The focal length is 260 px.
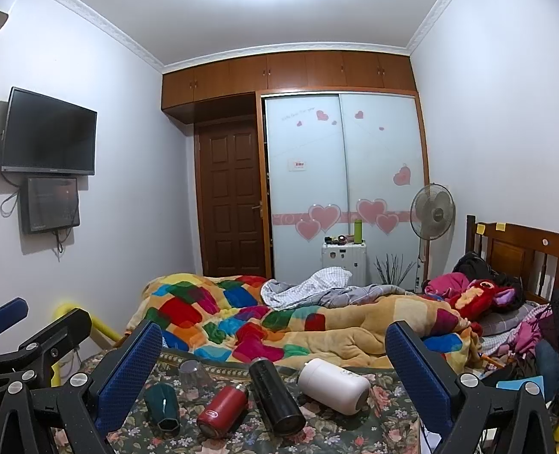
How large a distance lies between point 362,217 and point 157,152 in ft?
6.56

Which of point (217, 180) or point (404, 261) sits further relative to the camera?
point (217, 180)

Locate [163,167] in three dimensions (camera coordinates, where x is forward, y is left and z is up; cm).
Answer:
(242.7, 114.9, 61.2)

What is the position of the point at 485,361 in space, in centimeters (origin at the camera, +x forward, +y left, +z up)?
(67.4, -78.4, -47.9)

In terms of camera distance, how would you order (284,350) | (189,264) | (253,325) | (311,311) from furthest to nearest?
1. (189,264)
2. (311,311)
3. (253,325)
4. (284,350)

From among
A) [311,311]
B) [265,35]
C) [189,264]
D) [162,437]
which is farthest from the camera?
[189,264]

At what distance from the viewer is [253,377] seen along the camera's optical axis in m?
0.49

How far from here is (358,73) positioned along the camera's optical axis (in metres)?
2.13

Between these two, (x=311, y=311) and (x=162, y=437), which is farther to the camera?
(x=311, y=311)

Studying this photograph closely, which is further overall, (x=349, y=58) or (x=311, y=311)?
(x=349, y=58)

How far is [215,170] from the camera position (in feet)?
9.81

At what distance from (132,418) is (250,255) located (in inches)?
104.10

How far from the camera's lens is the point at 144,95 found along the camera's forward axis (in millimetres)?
1995

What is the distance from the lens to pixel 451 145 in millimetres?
1656

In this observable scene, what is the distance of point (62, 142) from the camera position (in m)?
1.05

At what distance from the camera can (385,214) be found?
2.24m

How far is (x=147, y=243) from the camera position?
2.09 metres

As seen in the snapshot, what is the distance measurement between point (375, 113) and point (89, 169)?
2309mm

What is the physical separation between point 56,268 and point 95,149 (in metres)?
0.84

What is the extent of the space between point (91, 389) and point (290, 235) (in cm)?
231.3

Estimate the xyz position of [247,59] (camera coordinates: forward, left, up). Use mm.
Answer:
(2217, 290, 1646)

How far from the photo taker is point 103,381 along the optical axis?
2.49 inches

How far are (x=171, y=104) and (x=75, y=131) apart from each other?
1.36 meters
